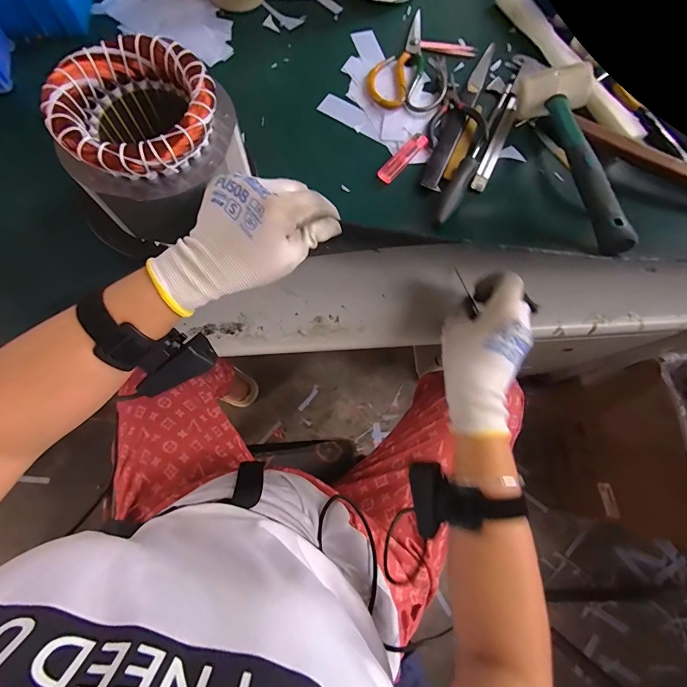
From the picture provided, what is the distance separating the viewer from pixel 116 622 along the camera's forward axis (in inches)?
7.50

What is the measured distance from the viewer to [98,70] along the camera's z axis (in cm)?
31.0

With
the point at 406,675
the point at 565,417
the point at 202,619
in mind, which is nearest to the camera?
the point at 202,619

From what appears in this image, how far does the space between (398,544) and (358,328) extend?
29.0 centimetres

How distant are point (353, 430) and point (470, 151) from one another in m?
0.828

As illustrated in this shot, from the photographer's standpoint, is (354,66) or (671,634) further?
(671,634)

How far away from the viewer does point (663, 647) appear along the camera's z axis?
988 mm

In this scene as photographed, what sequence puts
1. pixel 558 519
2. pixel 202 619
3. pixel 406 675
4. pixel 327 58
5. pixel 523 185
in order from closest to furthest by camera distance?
pixel 202 619
pixel 523 185
pixel 327 58
pixel 406 675
pixel 558 519

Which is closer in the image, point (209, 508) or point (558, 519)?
point (209, 508)

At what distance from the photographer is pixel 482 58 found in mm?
518

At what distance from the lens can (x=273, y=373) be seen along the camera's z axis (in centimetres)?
113.5

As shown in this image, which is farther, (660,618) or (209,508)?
(660,618)

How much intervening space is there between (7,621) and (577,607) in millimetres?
1303

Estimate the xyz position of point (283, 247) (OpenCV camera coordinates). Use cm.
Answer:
(-4.6, -7.4, 28.4)

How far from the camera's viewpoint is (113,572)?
8.71 inches

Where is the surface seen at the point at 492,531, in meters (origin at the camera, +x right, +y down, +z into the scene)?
(0.122, 0.154, 0.300)

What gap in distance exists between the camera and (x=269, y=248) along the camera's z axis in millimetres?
276

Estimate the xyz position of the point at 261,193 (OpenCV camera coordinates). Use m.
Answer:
(-0.059, -0.107, 0.264)

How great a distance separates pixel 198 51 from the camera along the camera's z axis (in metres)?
0.490

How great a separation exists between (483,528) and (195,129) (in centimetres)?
39.7

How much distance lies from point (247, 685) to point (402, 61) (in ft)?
2.139

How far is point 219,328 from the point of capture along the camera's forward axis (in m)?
0.400

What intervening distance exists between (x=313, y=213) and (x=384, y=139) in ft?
0.852
